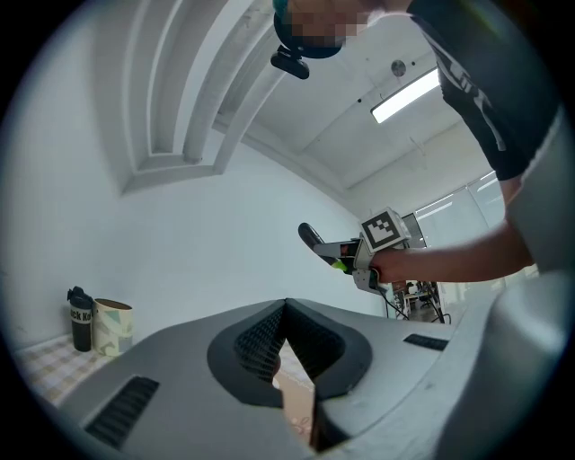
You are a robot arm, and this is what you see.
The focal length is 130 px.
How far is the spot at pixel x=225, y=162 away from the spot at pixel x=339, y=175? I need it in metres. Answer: 2.48
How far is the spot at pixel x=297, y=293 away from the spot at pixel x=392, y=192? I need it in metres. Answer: 2.64
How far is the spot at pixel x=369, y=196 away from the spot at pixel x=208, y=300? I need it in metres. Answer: 3.13
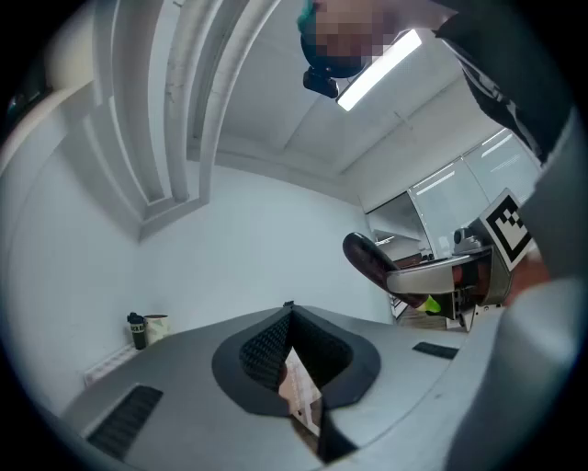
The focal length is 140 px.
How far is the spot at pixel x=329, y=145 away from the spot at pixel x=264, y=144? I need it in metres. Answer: 1.18
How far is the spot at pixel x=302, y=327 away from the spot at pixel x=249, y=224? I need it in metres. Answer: 1.30
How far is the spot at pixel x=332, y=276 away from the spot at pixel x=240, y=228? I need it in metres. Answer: 1.17
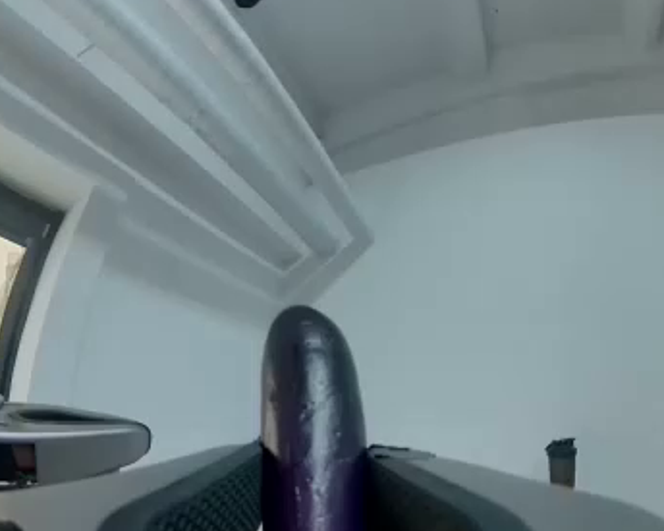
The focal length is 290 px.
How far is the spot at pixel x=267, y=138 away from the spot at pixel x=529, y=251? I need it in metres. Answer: 1.41
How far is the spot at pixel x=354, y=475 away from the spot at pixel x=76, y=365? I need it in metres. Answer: 0.85
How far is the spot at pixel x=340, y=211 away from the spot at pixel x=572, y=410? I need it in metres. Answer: 1.19
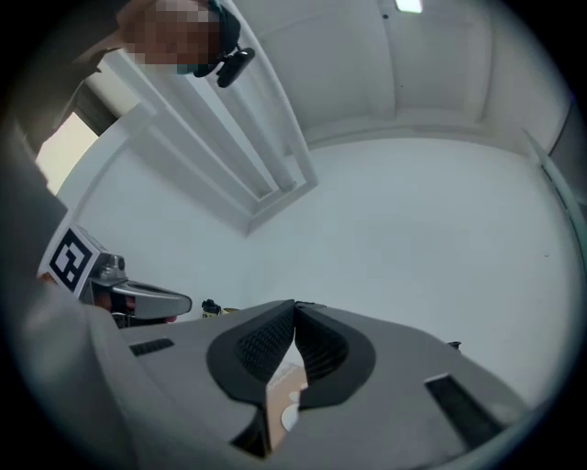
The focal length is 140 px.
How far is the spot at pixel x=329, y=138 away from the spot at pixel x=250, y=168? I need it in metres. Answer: 1.11
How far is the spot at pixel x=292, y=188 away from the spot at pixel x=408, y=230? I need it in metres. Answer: 0.85
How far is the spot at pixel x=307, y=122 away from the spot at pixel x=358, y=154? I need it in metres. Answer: 1.20
